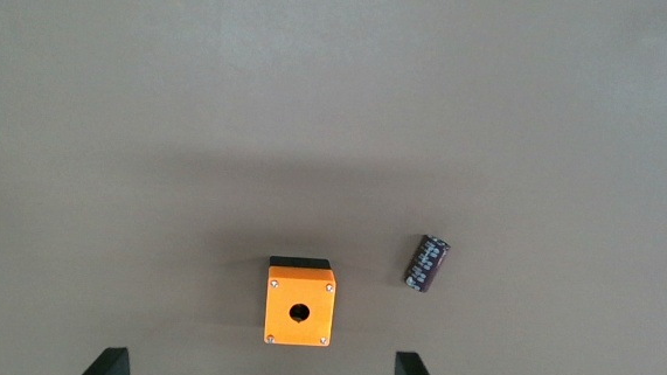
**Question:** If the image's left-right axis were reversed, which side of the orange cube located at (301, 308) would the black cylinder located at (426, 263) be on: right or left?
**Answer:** left

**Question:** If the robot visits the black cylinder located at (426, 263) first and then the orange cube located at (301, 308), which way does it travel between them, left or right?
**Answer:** left

